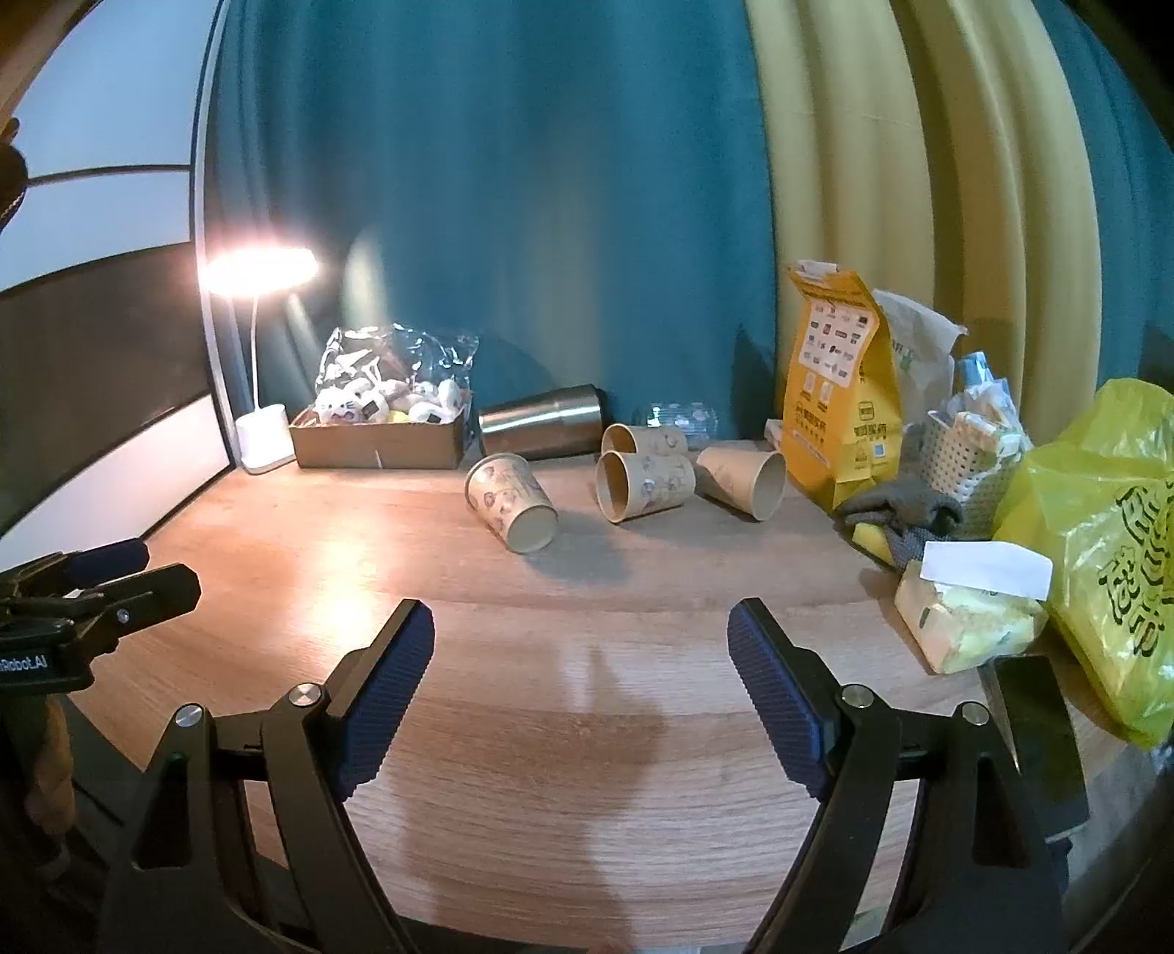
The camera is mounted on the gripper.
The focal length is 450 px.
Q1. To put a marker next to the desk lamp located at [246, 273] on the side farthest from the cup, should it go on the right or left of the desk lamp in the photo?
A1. Left

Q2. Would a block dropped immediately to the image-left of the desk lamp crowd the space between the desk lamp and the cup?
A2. No

